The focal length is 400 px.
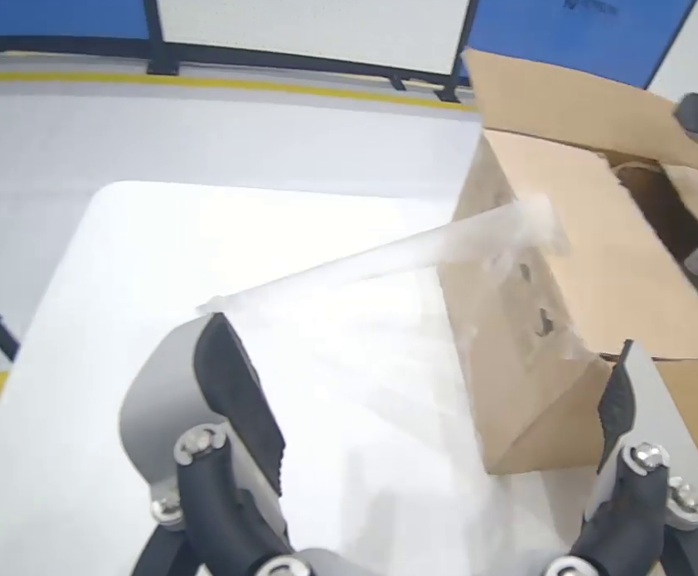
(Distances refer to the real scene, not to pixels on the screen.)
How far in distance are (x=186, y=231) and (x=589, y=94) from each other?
1.430 ft

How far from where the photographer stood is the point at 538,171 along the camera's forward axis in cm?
28.7

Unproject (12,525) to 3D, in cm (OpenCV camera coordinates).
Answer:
(-20.0, 14.0, 24.7)

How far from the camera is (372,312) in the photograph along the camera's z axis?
1.262 ft

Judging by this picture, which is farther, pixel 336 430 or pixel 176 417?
pixel 336 430

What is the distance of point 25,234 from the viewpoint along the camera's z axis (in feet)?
4.158

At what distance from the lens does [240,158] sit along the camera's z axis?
5.543ft

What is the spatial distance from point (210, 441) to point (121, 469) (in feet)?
0.807

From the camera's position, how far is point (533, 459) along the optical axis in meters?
0.261

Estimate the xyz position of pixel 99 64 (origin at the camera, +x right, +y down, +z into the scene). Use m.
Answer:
(-1.144, -1.028, 2.074)

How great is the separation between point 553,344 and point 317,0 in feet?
7.525

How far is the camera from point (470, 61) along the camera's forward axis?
1.224ft

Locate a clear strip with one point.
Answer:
[402,259]

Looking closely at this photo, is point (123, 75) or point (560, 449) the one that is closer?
point (560, 449)

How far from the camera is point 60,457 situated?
0.910 ft

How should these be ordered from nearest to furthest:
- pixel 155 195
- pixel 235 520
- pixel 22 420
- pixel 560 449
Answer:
pixel 235 520
pixel 560 449
pixel 22 420
pixel 155 195

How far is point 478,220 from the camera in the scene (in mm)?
254

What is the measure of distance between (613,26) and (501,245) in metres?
2.883
